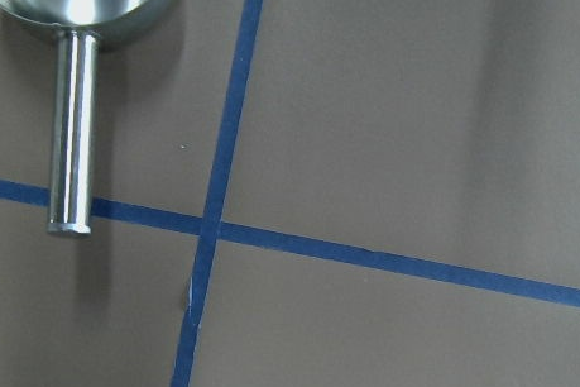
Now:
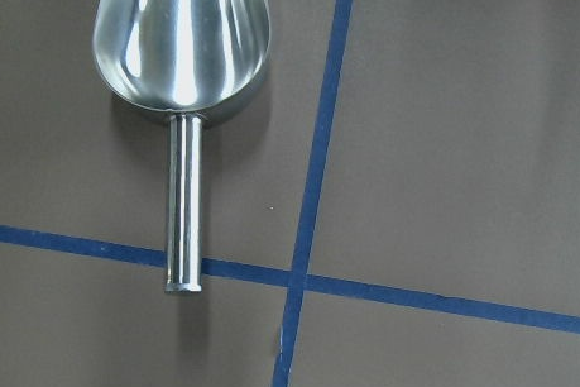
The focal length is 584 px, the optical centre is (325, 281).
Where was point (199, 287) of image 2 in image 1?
[87, 229]
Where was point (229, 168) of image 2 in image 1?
[135, 101]
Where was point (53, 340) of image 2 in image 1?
out of view
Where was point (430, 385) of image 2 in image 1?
[350, 344]
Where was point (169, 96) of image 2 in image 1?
[62, 11]
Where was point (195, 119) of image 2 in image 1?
[88, 38]
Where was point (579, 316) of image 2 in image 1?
[510, 275]
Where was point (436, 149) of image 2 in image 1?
[366, 90]
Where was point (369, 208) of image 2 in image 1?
[291, 151]
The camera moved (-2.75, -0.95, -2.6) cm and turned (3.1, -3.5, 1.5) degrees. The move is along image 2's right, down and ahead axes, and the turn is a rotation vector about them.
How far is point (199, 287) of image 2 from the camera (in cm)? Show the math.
Same point in image 1: (87, 229)
Lens distortion: small
Corrected for the turn = (87, 229) rotated by (-3.1, 3.5, -1.5) degrees = (127, 267)
Disparity in x = 127 - 199 = -72 px
Pixels from centre = 127 - 325 = -198 px
Depth = (focal length × move right - pixels from centre × move ahead) / disparity = (584 × (-2.75) - (-198) × (-2.6)) / (-72) = (-1606 - 514.8) / (-72) = -2120.8 / (-72) = 29.5 cm
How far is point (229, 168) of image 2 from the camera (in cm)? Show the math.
Same point in image 1: (135, 101)
Lens distortion: small
Corrected for the turn = (135, 101) rotated by (-3.1, 3.5, -1.5) degrees = (172, 142)
Disparity in x = 172 - 229 = -57 px
Pixels from centre = 172 - 325 = -153 px
Depth = (focal length × move right - pixels from centre × move ahead) / disparity = (584 × (-2.75) - (-153) × (-2.6)) / (-57) = (-1606 - 397.8) / (-57) = -2003.8 / (-57) = 35.2 cm
